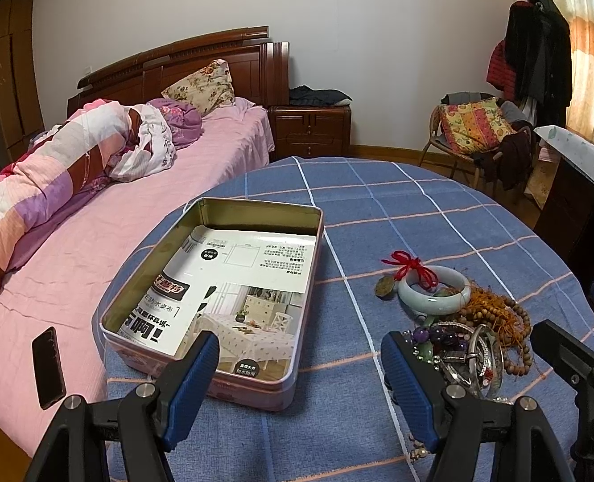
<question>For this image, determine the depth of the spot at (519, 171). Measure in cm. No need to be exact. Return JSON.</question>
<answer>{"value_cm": 100}</answer>
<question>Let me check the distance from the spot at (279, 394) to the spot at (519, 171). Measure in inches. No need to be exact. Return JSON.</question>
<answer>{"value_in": 58}</answer>
